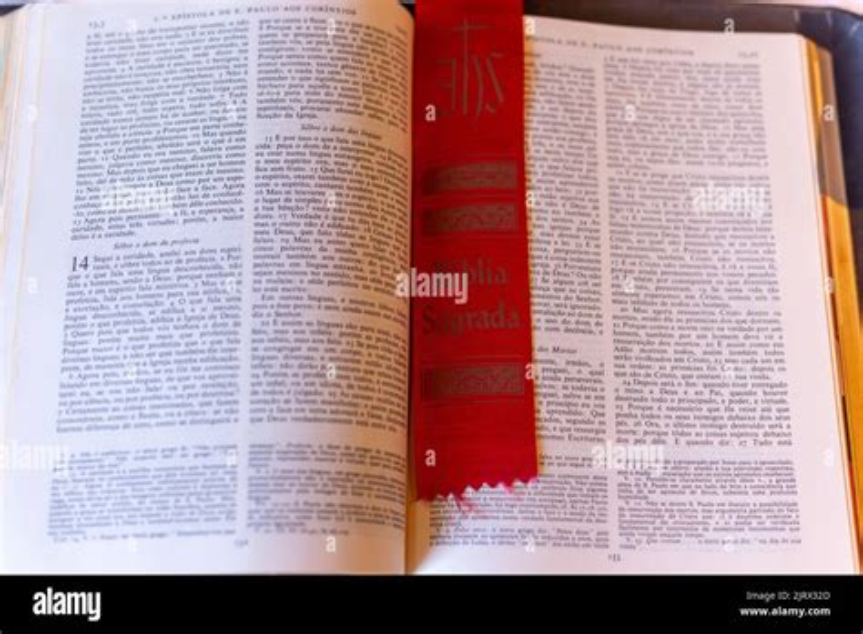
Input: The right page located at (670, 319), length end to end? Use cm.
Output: 18.5 centimetres.
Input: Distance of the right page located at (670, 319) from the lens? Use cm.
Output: 56.3 centimetres.
